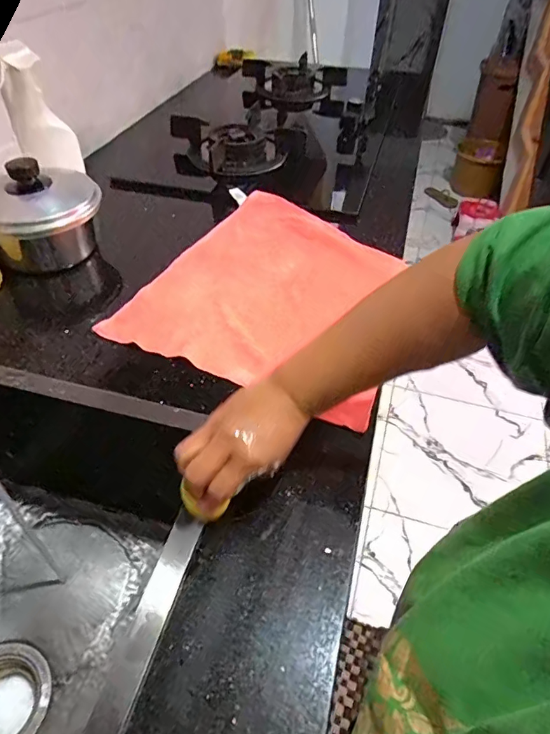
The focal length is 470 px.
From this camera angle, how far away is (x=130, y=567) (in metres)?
0.57

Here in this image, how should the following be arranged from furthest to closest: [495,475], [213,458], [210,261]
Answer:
[495,475] > [210,261] > [213,458]

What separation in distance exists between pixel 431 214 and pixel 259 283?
7.276 ft

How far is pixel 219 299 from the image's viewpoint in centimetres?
60.8

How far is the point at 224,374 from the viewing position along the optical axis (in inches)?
20.36

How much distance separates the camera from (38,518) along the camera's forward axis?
1.973ft

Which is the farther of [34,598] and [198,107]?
[198,107]

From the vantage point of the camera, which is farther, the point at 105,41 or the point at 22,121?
the point at 105,41

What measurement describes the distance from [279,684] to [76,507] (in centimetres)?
38.8

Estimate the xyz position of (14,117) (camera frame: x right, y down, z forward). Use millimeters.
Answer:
(-385, -368, 689)

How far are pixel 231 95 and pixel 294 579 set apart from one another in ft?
4.97

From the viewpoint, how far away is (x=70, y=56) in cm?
102.6

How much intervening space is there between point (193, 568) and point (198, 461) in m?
0.09

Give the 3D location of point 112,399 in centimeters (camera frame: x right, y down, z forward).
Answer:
(-16.8, 3.4, 48.7)

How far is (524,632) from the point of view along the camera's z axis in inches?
8.70

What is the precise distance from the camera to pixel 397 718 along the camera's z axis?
10.12 inches

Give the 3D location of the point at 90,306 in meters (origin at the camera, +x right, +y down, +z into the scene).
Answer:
(-0.281, -0.093, 0.716)

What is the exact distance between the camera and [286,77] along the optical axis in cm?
120.3

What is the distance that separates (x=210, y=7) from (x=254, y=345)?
1.32m

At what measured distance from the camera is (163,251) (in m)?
0.92

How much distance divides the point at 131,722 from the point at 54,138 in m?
0.78

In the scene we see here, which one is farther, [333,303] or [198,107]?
[198,107]

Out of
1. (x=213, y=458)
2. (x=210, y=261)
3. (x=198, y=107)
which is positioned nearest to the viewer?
(x=213, y=458)
